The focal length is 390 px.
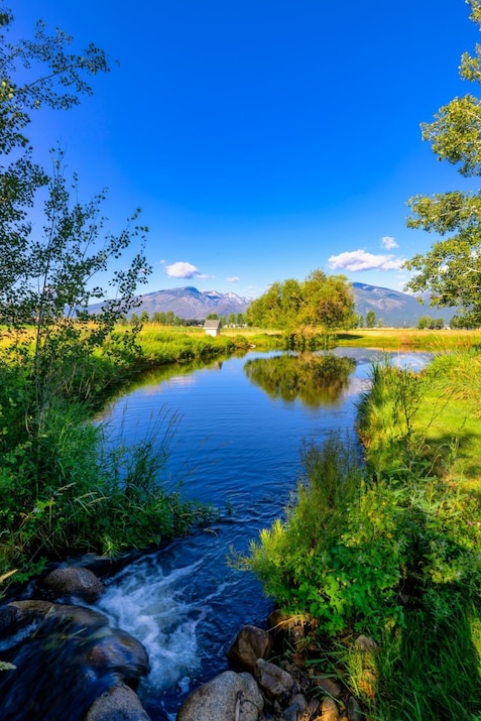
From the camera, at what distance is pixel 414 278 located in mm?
17775

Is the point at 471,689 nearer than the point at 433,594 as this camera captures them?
Yes

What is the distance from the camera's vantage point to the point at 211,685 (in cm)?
357

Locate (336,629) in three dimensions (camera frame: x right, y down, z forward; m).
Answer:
(0.98, 2.77, 3.80)

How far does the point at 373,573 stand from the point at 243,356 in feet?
168

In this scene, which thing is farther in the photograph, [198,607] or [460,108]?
[460,108]

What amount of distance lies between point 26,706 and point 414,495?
4.58 metres

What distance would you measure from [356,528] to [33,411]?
222 inches

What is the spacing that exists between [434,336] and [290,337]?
34.6 metres

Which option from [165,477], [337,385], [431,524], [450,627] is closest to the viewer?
[450,627]

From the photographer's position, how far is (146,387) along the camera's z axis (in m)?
24.9

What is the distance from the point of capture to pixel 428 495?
4.77 meters

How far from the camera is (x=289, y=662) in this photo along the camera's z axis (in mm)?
3966

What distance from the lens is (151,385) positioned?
25.9m

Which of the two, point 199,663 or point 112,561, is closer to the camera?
point 199,663

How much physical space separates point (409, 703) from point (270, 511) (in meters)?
5.28

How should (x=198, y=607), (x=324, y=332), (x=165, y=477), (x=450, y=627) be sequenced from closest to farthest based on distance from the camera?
(x=450, y=627), (x=198, y=607), (x=165, y=477), (x=324, y=332)

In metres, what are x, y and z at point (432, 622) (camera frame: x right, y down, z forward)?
(1.89, 2.60, 3.71)

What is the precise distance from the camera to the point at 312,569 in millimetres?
4258

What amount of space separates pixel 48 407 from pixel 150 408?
11.3 meters

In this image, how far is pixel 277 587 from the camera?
4.45 m

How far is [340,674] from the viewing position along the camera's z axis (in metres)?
3.55

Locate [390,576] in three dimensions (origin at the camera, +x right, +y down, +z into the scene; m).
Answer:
(1.52, 2.20, 3.83)
